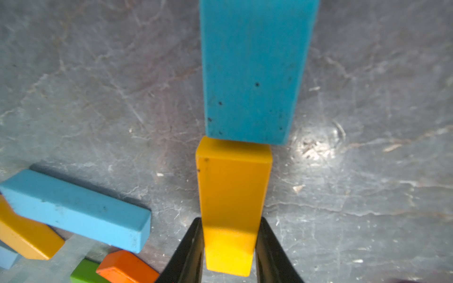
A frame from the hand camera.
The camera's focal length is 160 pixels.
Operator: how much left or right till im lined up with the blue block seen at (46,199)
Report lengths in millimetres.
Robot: 109mm left.
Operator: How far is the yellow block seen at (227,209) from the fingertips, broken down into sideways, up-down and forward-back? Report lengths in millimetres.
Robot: 1mm left, 26mm up, 10mm back.
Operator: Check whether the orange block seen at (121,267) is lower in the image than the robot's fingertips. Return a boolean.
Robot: True.
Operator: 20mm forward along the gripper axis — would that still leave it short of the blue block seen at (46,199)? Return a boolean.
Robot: False
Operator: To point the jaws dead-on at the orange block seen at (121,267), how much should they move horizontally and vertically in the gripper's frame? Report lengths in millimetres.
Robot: 90mm left, 65mm down.
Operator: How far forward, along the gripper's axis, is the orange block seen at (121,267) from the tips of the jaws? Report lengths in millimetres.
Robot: 10mm.
